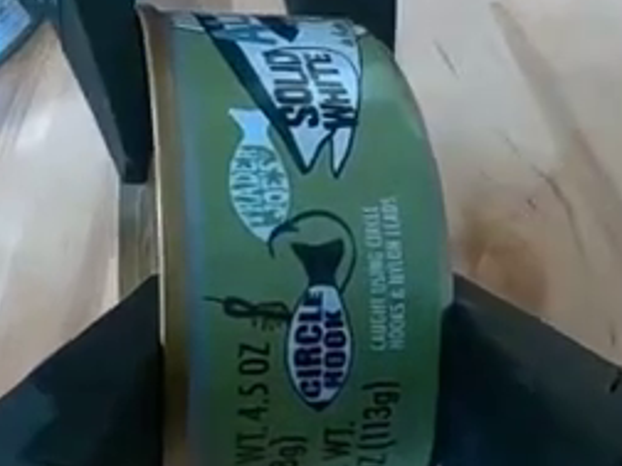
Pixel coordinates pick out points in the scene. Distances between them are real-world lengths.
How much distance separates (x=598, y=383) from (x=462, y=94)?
15.3 centimetres

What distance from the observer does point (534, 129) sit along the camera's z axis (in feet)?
0.66

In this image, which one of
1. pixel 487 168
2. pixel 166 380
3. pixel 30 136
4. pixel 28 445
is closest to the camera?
pixel 28 445

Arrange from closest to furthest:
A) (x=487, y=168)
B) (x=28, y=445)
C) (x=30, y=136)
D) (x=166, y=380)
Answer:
(x=28, y=445) → (x=166, y=380) → (x=487, y=168) → (x=30, y=136)

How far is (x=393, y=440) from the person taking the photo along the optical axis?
0.10 m

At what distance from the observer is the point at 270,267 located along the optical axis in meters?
0.09

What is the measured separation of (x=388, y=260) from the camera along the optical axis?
0.09m

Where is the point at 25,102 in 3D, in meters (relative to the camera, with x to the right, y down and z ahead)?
(-0.130, -0.059, 0.350)

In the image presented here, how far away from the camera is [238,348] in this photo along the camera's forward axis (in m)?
0.09

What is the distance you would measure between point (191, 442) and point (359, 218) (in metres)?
0.03

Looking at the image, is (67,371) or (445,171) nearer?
(67,371)

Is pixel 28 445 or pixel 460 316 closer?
pixel 28 445

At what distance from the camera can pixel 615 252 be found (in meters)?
0.17

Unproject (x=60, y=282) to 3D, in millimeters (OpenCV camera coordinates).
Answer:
(-79, 16, 248)

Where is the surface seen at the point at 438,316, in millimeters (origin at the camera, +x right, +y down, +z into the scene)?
(14, 9, 94)

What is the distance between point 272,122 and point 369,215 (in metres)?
0.02

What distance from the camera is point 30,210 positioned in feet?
0.94

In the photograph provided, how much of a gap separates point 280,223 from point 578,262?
0.328 ft

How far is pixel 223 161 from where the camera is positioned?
0.09m

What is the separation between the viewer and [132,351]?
0.08 metres

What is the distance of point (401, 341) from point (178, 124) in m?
0.04

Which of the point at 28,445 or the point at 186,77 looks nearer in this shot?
the point at 28,445
